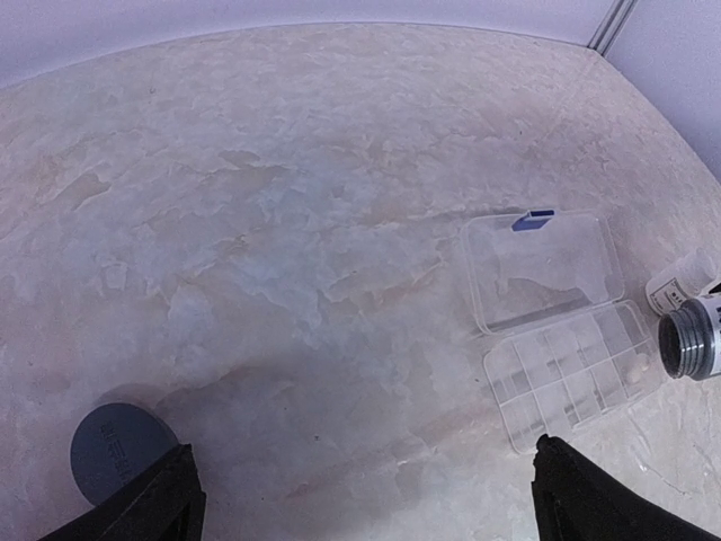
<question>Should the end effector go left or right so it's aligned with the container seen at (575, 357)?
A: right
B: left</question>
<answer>A</answer>
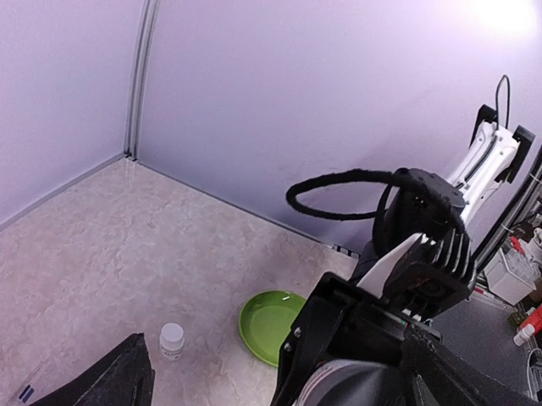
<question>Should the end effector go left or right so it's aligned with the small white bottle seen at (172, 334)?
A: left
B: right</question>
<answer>A</answer>
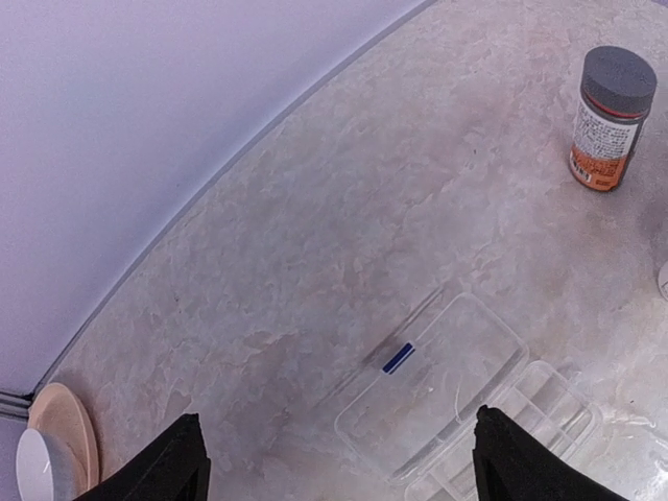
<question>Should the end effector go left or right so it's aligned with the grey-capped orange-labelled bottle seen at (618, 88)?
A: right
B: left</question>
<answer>A</answer>
